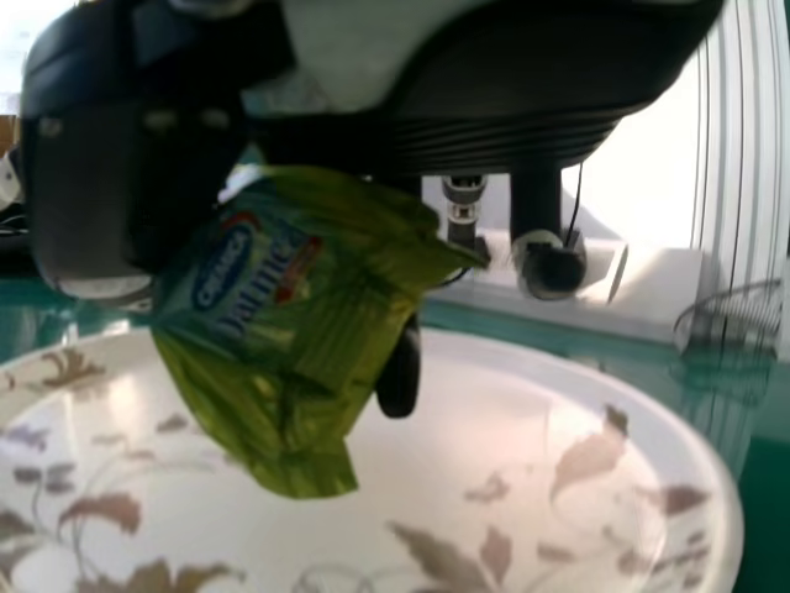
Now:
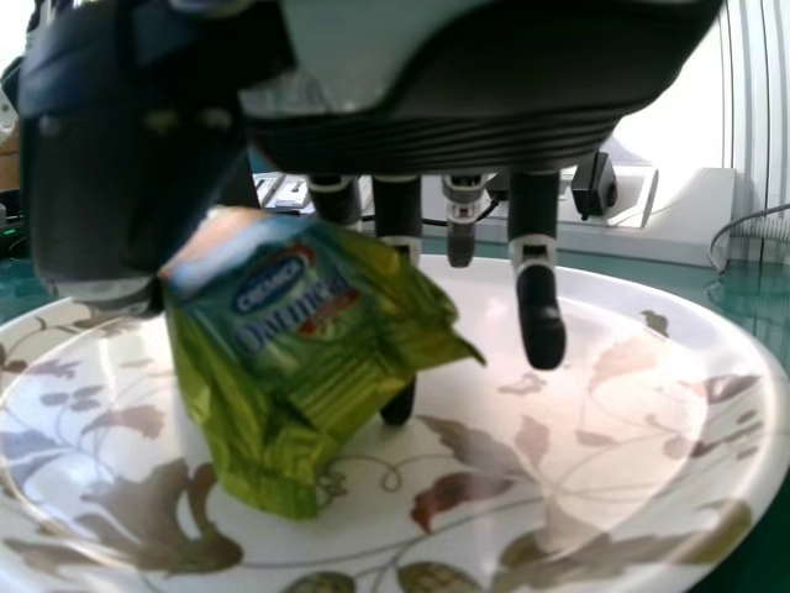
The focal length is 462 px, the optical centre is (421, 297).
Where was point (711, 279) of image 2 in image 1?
[674, 358]
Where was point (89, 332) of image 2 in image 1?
[57, 395]
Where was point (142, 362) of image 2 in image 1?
[113, 438]
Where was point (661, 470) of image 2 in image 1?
[614, 588]
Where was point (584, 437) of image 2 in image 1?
[544, 551]
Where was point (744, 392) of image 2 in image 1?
[695, 509]
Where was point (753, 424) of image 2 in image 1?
[701, 548]
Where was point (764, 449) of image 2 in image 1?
[709, 580]
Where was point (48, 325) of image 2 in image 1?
[17, 382]
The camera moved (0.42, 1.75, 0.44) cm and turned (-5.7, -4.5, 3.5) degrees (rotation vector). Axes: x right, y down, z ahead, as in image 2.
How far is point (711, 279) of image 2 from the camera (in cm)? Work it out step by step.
Match in image 1: (674, 358)
Lens distortion: too large to triangulate
Depth: about 33.9 cm
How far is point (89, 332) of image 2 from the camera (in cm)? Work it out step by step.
Match in image 1: (57, 395)
Lens distortion: too large to triangulate
Depth: about 16.7 cm
